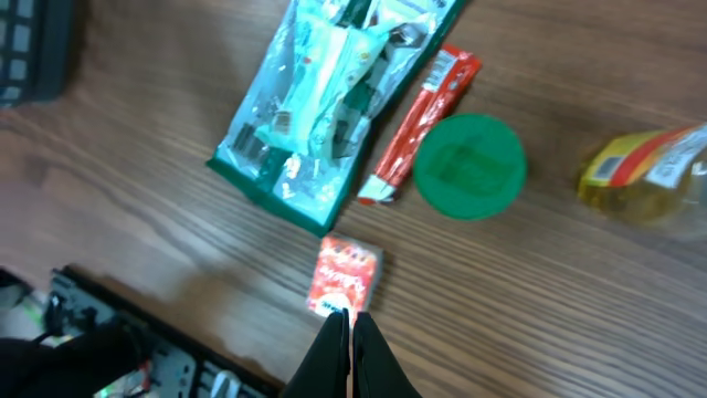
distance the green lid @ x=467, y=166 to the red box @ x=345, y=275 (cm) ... 15.2
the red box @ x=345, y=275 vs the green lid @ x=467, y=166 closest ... green lid
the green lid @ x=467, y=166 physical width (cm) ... 6.6
